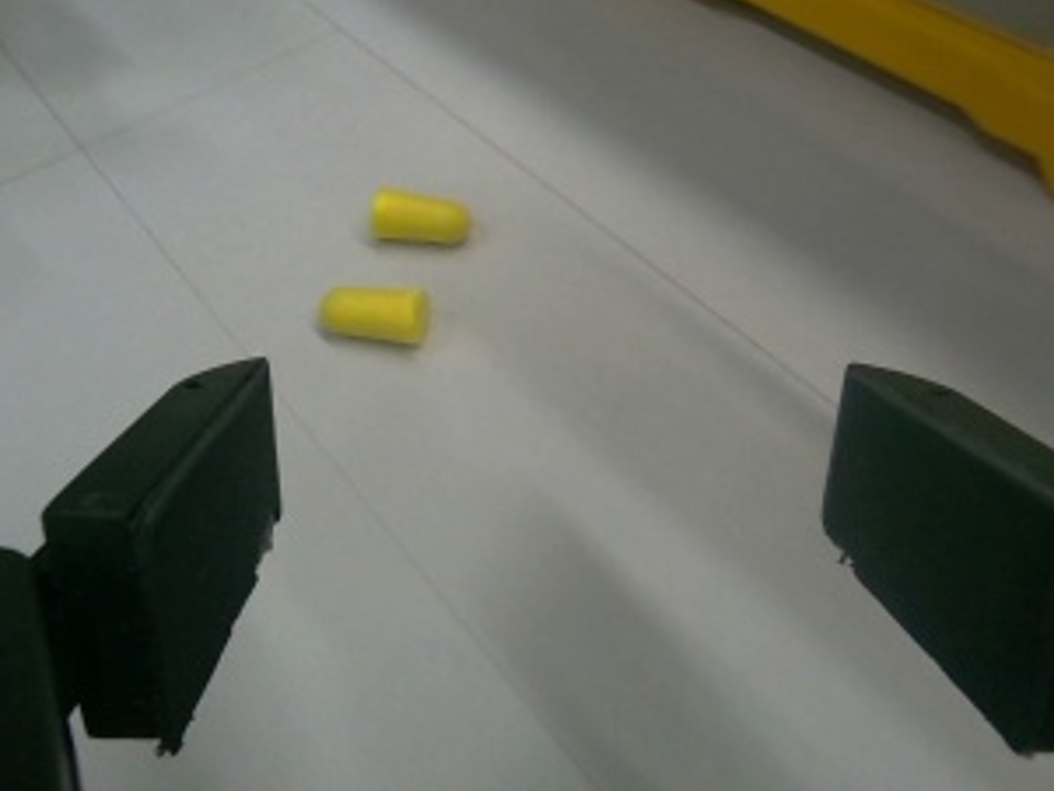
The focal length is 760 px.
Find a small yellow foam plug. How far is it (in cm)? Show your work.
Pixel: (383, 313)
Edge pixels: (320, 316), (428, 316)
Size in the image = 428 - 320 = 108 px
True size: about 2.6 cm
Depth = focal length * true size / size in the image = 760 * 2.6 / 108 = 18.3 cm
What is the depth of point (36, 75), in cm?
24.9
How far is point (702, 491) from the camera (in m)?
0.16
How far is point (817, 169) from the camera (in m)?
0.21
